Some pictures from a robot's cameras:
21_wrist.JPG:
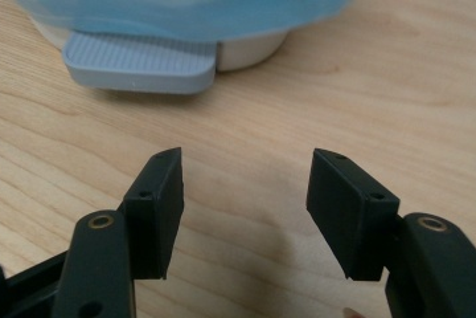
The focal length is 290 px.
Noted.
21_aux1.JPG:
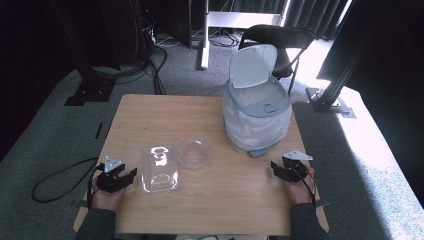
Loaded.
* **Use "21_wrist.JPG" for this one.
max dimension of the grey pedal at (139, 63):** 6.3 centimetres.
